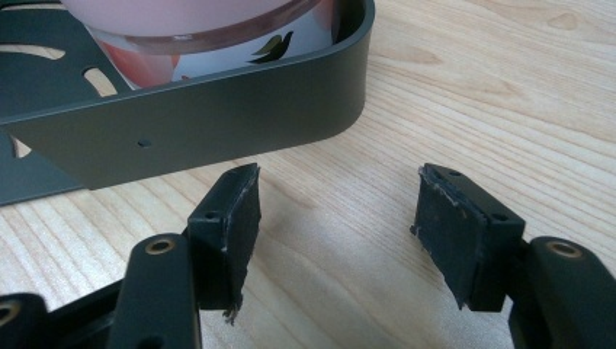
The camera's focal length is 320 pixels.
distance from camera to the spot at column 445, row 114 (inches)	5
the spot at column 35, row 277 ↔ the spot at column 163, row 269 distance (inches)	3
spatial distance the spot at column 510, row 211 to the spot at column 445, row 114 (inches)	3
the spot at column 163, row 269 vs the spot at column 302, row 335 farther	spot at column 302, row 335
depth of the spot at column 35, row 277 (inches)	4
